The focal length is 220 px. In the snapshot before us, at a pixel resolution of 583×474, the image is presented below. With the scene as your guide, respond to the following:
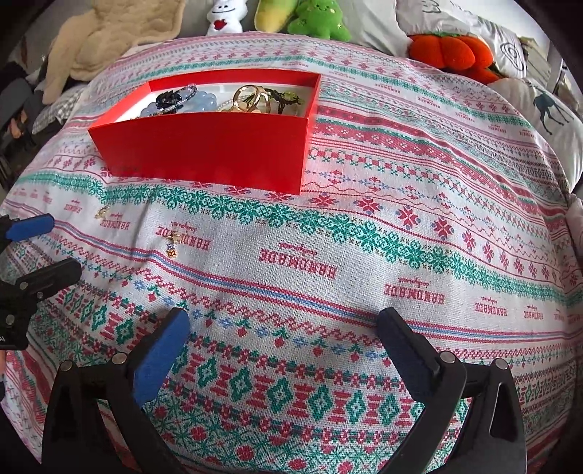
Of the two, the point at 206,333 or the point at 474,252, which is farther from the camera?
the point at 474,252

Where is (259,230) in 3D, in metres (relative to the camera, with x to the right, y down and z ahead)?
(-0.015, -0.009, 0.124)

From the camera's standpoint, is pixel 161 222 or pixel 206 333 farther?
pixel 161 222

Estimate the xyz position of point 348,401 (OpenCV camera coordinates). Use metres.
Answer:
(0.029, 0.072, 0.082)

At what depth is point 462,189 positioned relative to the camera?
0.15 metres

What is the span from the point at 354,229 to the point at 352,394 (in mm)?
88

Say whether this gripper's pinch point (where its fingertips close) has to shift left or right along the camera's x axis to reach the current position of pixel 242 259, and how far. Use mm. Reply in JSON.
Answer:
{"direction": "left", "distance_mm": 24}

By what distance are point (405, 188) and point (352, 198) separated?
53 millimetres

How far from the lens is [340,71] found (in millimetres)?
263

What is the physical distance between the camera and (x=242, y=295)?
4.38 inches

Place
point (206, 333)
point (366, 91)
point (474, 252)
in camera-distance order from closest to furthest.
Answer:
point (206, 333) → point (474, 252) → point (366, 91)

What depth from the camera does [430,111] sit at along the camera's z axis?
239mm

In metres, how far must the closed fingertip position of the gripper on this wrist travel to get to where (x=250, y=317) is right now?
0.03

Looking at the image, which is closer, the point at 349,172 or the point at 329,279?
the point at 329,279

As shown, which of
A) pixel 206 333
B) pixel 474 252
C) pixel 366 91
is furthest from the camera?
pixel 366 91

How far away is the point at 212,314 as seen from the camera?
0.11 meters

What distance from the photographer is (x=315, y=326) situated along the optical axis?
0.10 m

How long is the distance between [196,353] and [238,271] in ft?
0.16

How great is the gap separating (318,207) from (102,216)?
0.567 ft

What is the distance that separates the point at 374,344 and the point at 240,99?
19.7 cm

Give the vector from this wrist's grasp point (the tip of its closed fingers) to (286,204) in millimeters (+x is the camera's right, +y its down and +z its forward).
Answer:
(-1, -62, 6)

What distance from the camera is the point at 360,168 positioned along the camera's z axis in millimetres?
163

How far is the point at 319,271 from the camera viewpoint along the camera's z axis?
0.376 ft

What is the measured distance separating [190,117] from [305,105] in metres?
0.08

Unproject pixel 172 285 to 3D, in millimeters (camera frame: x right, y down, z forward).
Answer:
(-64, 22, 114)

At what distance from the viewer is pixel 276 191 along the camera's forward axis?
149mm

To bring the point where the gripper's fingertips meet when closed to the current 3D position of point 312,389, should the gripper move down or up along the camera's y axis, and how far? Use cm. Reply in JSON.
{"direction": "down", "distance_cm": 2.8}
